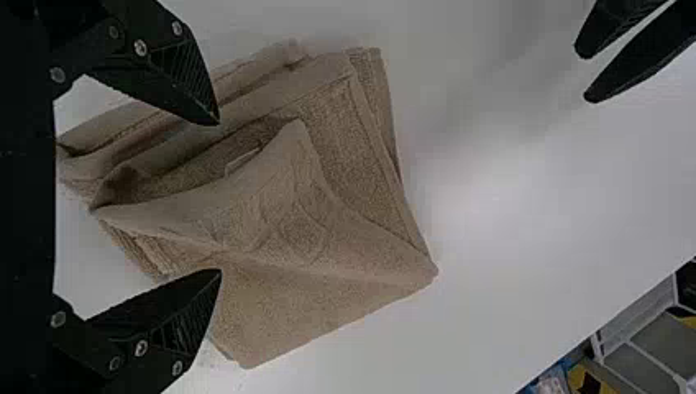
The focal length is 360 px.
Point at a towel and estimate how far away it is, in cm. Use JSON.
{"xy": [261, 197], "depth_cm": 23.0}
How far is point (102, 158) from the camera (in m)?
0.210
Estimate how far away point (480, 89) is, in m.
0.301
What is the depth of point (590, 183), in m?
0.376
